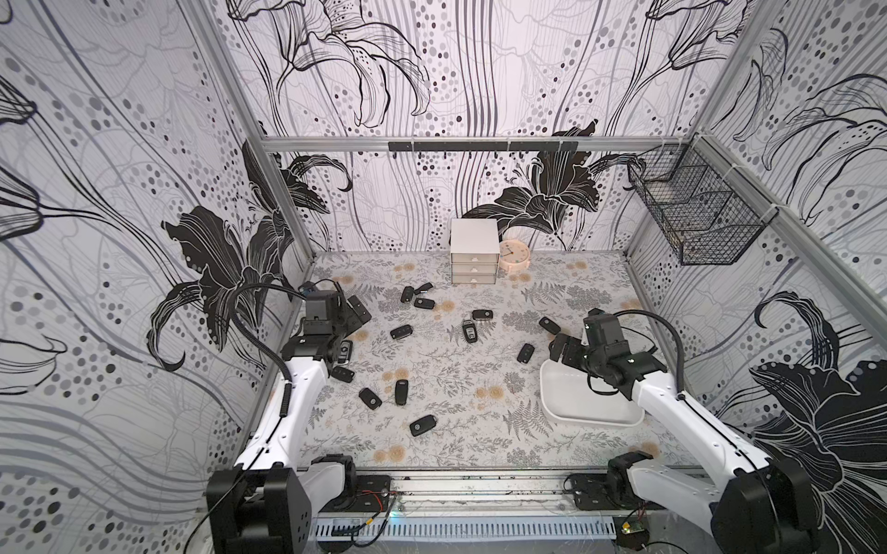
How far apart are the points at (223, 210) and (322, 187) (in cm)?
31.3
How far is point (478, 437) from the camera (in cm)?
83.0
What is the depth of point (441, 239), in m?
1.230
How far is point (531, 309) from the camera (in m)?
1.070
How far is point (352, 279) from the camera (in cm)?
115.9
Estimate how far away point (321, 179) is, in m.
1.036
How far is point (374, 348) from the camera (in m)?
0.993
